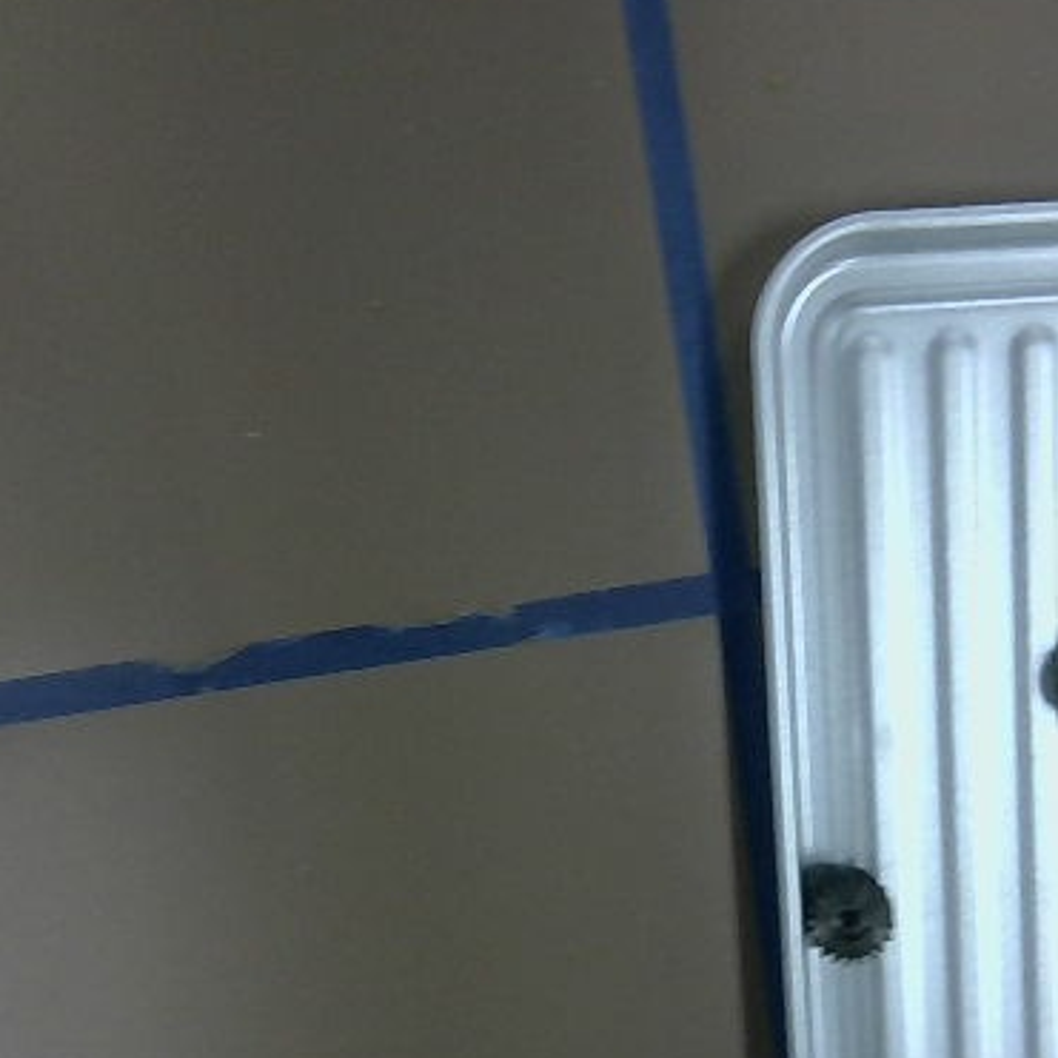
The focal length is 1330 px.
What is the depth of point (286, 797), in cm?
32.1
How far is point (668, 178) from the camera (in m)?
0.314
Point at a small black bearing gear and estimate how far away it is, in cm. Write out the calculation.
Position in the image: (848, 905)
Opposite edges: (846, 865), (846, 962)
Size in pixels = 962 - 865 = 97 px
True size ≈ 2.5 cm
Distance = focal length · true size / size in pixels = 1330 · 2.5 / 97 = 34.3 cm
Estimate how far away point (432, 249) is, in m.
0.310
